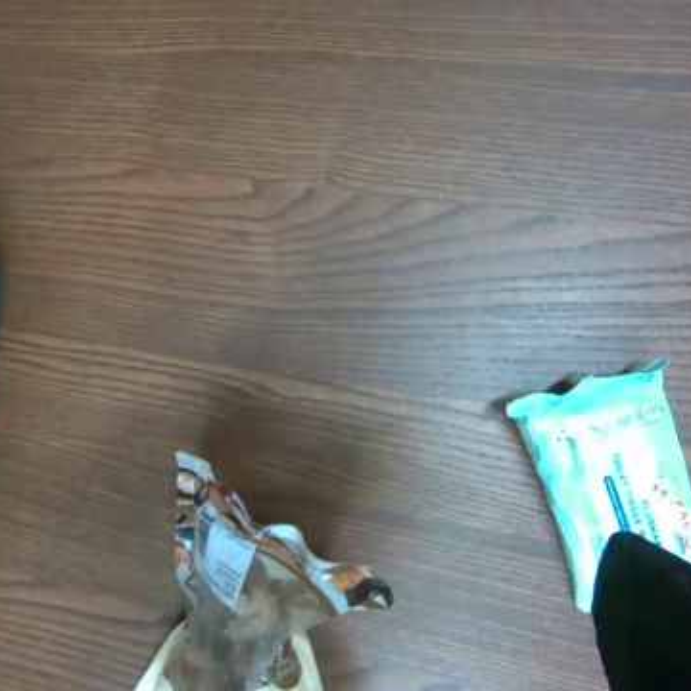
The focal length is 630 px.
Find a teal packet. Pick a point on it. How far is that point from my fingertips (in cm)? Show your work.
Where the fingertips would meet: at (252, 568), depth ≈ 9.5 cm
Teal packet: at (597, 430), depth ≈ 32.5 cm
Ahead = object depth - fingertip depth = 32.5 - 9.5 = 23.0 cm
Right of the fingertips ≈ 17.9 cm
Down from the fingertips ≈ 1.0 cm
Straight-line distance = sqrt(ahead^2 + right^2 + down^2) = sqrt(23.0^2 + 17.9^2 + 1.0^2) = 29.2 cm
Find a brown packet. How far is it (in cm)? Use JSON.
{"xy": [248, 649], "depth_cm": 31.3}
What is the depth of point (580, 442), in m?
0.327
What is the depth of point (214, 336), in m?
0.402
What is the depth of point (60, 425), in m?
0.418
